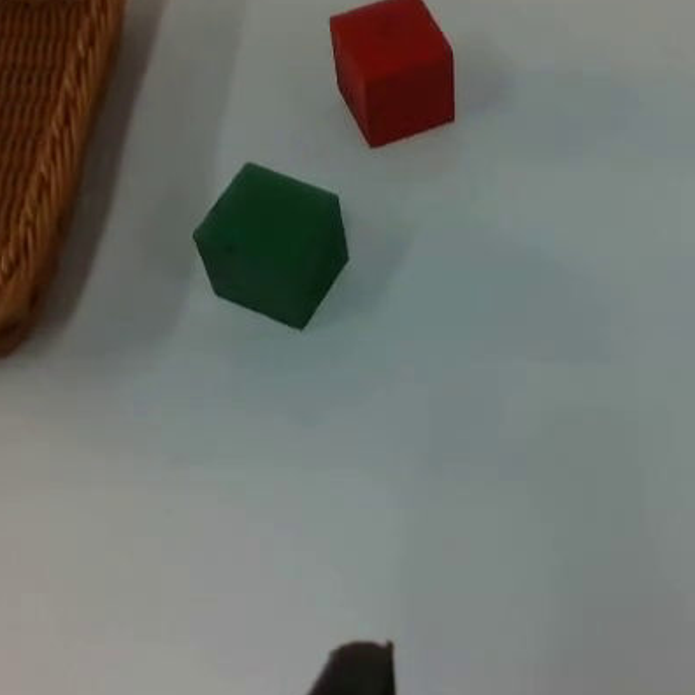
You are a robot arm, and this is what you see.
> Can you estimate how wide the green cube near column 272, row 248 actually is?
6.8 centimetres
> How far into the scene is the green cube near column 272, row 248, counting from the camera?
48.3 centimetres
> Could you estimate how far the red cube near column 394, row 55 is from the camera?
53.5 centimetres
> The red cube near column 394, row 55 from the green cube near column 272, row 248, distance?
12.7 centimetres
